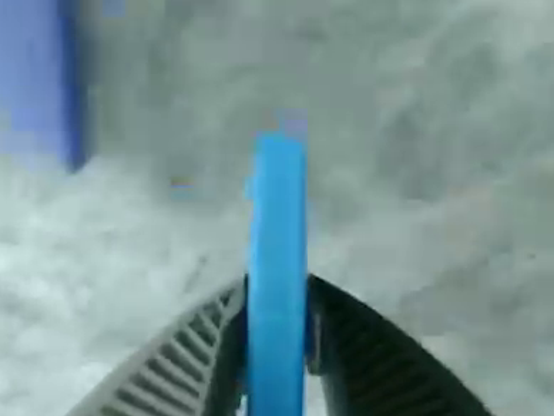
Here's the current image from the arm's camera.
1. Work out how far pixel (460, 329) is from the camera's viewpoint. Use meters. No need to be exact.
The depth is 0.15 m.
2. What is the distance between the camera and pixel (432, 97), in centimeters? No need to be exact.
Looks like 12 cm.
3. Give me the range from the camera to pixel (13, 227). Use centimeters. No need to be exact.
14 cm from the camera.
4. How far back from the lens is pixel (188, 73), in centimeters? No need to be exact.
Depth: 12 cm.
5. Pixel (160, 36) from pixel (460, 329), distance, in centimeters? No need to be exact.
My estimate is 9 cm.
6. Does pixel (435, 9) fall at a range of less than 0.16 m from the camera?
yes
